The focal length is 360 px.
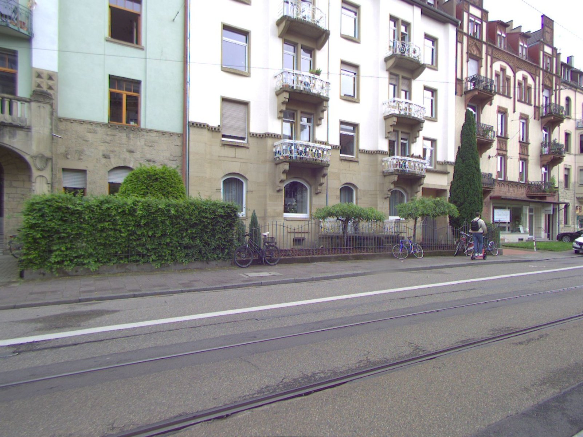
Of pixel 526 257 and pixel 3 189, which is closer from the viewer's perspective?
pixel 3 189

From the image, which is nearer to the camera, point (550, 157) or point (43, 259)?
point (43, 259)

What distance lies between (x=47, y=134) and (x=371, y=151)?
55.9ft

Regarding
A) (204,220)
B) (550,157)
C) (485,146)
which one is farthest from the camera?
(550,157)

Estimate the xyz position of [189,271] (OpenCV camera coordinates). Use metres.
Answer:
(-2.85, 1.42, 9.98)

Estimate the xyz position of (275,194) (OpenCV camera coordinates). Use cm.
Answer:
(-86, -122, 1877)

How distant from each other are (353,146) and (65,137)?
601 inches

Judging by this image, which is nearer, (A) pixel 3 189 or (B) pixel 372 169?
(A) pixel 3 189

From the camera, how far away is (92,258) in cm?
954

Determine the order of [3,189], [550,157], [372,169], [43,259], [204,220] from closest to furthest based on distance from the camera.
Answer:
[43,259], [204,220], [3,189], [372,169], [550,157]

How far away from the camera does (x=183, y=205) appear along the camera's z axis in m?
10.7

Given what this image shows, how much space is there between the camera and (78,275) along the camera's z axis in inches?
350

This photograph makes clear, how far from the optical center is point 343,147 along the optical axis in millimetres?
25014

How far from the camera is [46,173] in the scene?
12.1 metres

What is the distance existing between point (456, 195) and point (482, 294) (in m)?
12.8

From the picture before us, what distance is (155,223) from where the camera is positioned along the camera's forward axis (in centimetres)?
1025

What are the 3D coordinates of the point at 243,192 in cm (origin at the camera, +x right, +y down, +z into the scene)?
(-245, -127, 1850)

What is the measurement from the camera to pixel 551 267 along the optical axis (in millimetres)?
12989

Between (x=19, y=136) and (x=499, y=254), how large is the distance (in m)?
20.7

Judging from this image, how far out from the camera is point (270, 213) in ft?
61.2

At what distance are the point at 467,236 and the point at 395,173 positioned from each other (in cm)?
829

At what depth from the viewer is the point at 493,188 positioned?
29887 millimetres

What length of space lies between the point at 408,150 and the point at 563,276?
14840 mm
